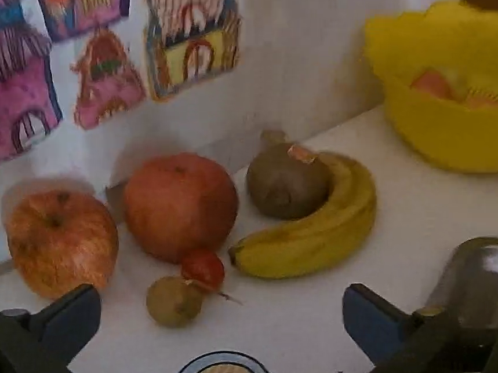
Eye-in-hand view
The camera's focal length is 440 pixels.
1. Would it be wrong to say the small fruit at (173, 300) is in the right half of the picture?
yes
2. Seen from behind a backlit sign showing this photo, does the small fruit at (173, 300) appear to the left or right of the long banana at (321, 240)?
right
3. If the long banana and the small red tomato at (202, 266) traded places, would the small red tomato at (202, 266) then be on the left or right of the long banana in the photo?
right
